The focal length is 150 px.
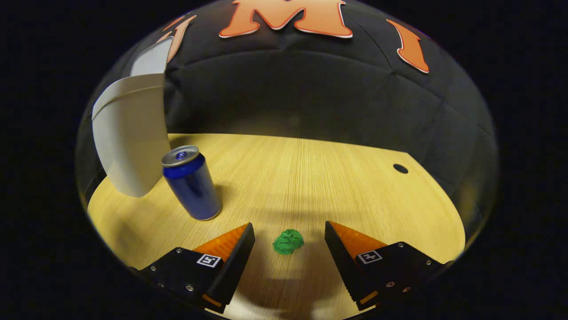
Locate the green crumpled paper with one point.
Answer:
(288, 241)

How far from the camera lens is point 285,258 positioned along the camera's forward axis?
14.4 centimetres

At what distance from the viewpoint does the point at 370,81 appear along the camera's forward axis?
305mm

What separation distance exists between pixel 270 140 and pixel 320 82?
0.879 ft

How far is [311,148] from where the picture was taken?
42.7 centimetres

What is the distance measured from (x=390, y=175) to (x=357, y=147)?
0.182 metres

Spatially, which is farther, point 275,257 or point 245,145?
point 245,145

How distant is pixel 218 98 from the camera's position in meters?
0.389

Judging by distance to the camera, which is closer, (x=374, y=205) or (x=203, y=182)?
(x=203, y=182)

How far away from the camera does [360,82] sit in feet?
1.035

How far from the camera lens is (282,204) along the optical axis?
232mm

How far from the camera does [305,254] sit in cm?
15.0

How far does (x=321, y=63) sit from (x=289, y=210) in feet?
1.389

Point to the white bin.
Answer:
(131, 133)

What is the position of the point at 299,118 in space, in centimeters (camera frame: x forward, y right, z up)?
(43.6, 4.6, 16.6)

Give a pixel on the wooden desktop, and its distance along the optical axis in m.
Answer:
(337, 177), 0.303 m

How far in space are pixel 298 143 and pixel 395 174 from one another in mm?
325

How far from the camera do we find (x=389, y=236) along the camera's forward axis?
0.156 m

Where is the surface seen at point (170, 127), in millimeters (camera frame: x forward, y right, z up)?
(440, -488, 175)

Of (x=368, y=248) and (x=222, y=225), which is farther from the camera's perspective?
(x=222, y=225)
